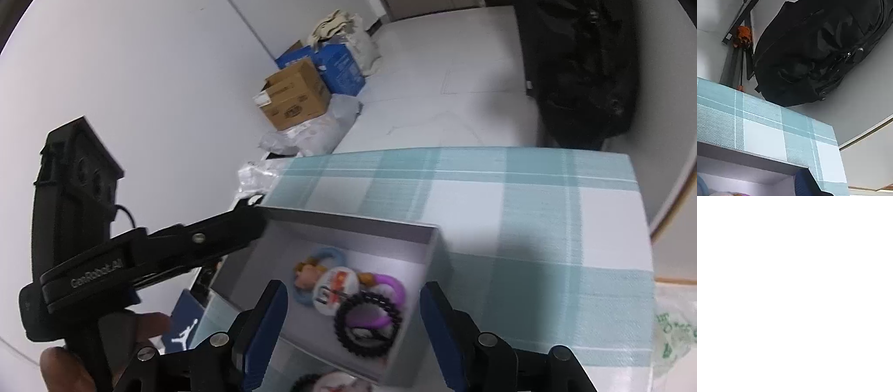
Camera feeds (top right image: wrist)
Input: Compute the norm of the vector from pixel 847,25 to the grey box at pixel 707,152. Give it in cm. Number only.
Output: 37.7
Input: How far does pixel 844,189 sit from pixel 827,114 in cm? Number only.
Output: 25.6
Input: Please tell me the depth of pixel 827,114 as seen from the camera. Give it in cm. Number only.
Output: 57.4
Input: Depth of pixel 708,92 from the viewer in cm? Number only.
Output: 26.3
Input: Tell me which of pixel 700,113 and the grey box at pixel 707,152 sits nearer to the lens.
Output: grey box at pixel 707,152
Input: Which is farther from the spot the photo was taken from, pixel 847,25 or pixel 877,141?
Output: pixel 877,141
